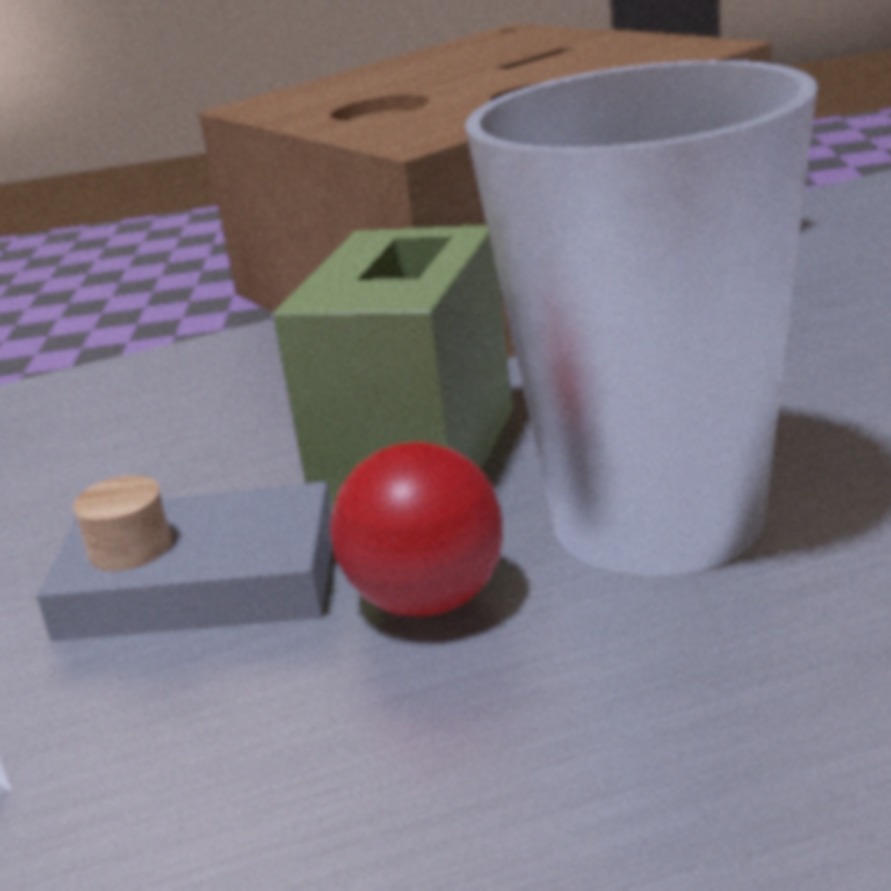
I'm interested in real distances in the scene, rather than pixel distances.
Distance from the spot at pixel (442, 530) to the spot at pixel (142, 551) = 78 mm
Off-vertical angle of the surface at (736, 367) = 6°
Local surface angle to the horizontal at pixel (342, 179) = 90°
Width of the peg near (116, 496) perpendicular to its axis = 21 mm
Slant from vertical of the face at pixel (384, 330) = 0°
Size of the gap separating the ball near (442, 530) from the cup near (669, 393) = 16 mm
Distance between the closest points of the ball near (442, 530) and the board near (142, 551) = 6 mm
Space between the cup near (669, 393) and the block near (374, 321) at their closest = 20 mm
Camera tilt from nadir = 63°
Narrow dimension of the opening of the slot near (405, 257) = 18 mm
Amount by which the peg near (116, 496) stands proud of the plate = 15 mm
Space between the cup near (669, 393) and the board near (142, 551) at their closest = 56 mm
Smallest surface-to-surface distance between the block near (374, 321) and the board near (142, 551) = 9 mm
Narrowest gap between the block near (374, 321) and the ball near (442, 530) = 19 mm
